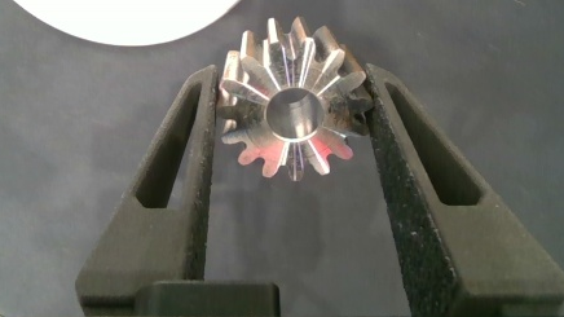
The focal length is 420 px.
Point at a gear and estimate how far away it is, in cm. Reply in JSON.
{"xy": [294, 98], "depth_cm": 11.2}
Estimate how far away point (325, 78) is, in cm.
11.0
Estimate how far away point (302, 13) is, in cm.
17.9
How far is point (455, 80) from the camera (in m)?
0.182
